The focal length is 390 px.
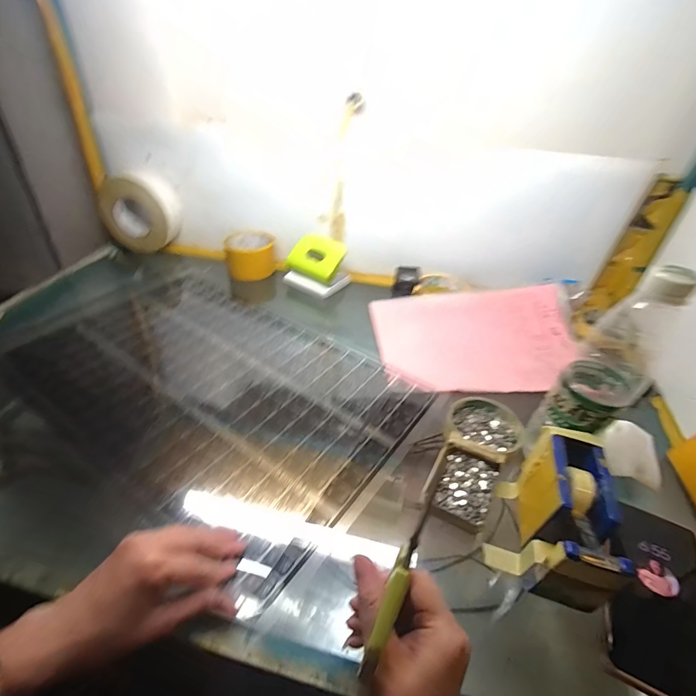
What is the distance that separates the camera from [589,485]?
336 mm

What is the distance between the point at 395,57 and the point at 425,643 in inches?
35.11

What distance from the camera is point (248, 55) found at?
0.694 meters

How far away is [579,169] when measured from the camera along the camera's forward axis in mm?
749

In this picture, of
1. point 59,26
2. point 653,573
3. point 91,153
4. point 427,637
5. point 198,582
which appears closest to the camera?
point 427,637

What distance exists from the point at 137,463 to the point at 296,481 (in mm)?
173

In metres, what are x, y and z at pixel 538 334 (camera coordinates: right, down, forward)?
(0.299, -0.018, 0.661)

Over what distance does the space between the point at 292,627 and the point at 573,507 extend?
0.809ft

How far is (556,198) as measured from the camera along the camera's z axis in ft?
2.566

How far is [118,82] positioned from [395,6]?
0.492 metres

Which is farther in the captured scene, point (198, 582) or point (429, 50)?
point (429, 50)

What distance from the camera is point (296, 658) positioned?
0.927ft

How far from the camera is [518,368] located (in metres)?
0.604

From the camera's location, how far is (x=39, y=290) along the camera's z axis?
67.3 centimetres

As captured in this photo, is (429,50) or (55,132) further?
(55,132)

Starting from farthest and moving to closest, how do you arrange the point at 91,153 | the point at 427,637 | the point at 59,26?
the point at 91,153 → the point at 59,26 → the point at 427,637

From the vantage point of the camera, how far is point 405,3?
727 millimetres

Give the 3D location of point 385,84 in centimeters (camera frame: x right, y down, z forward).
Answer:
(6.7, -49.9, 79.8)

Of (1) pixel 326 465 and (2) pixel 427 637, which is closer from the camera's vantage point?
(2) pixel 427 637

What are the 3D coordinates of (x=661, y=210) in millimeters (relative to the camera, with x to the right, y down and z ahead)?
(476, -207, 667)

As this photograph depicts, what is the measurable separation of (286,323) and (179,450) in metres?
0.279

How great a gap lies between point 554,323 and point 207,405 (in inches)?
21.77

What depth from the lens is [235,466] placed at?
407mm
